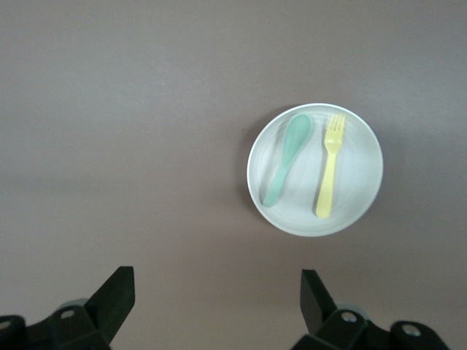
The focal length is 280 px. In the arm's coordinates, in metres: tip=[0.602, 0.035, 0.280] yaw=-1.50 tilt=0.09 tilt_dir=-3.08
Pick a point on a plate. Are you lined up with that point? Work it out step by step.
Plate: pixel (359, 163)
Where the gripper would land: (229, 184)
Offset right in the image ≈ 0.201 m
Offset up in the image ≈ 0.031 m
Image right, in the arm's axes = (cos(yaw), sin(yaw)) = (cos(-1.50), sin(-1.50)) = (0.071, -0.997)
Image up, in the arm's axes = (-sin(yaw), cos(yaw)) = (0.997, 0.071)
Move = offset right × image right + offset up × image up = 0.201 × (0.071, -0.997) + 0.031 × (0.997, 0.071) = (0.045, -0.198) m
New position = tip + move = (0.602, 0.035) + (0.045, -0.198) = (0.647, -0.163) m
Length of the move = √(0.045² + (-0.198)²) = 0.203 m
Lined up (within 0.02 m)? 0.203 ≥ 0.02, so no
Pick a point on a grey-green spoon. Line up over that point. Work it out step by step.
Grey-green spoon: pixel (299, 129)
Where the gripper would land: (229, 184)
Offset right in the image ≈ 0.105 m
Offset up in the image ≈ 0.085 m
Image right, in the arm's axes = (cos(yaw), sin(yaw)) = (cos(-1.50), sin(-1.50)) = (0.071, -0.997)
Image up, in the arm's axes = (-sin(yaw), cos(yaw)) = (0.997, 0.071)
Move = offset right × image right + offset up × image up = 0.105 × (0.071, -0.997) + 0.085 × (0.997, 0.071) = (0.092, -0.099) m
New position = tip + move = (0.602, 0.035) + (0.092, -0.099) = (0.694, -0.064) m
Length of the move = √(0.092² + (-0.099)²) = 0.135 m
Lined up already (within 0.02 m)? 0.135 ≥ 0.02, so no
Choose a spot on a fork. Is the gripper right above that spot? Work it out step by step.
Fork: pixel (334, 131)
Where the gripper would land: (229, 184)
Offset right in the image ≈ 0.158 m
Offset up in the image ≈ 0.080 m
Image right, in the arm's axes = (cos(yaw), sin(yaw)) = (cos(-1.50), sin(-1.50)) = (0.071, -0.997)
Image up, in the arm's axes = (-sin(yaw), cos(yaw)) = (0.997, 0.071)
Move = offset right × image right + offset up × image up = 0.158 × (0.071, -0.997) + 0.080 × (0.997, 0.071) = (0.091, -0.152) m
New position = tip + move = (0.602, 0.035) + (0.091, -0.152) = (0.693, -0.117) m
Length of the move = √(0.091² + (-0.152)²) = 0.177 m
Lined up (within 0.02 m)? 0.177 ≥ 0.02, so no
